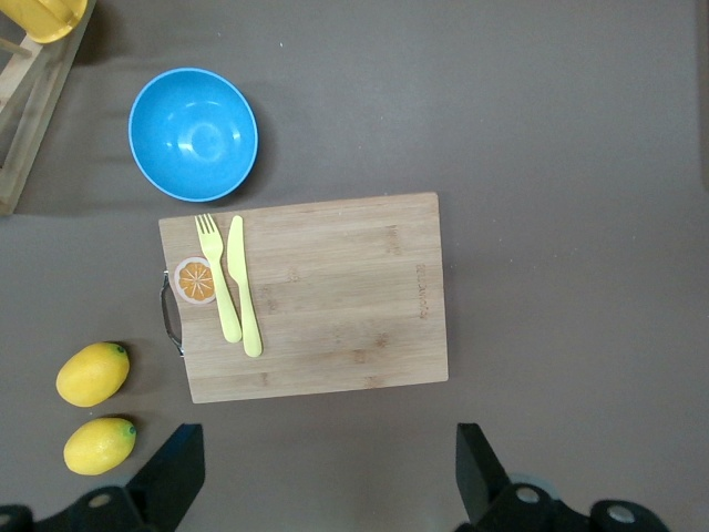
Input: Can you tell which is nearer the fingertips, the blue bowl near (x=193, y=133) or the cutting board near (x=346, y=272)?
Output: The cutting board.
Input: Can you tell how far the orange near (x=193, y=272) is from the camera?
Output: Approximately 20.1 in.
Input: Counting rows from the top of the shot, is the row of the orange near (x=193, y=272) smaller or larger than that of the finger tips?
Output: Smaller.
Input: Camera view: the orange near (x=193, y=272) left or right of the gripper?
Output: Left.
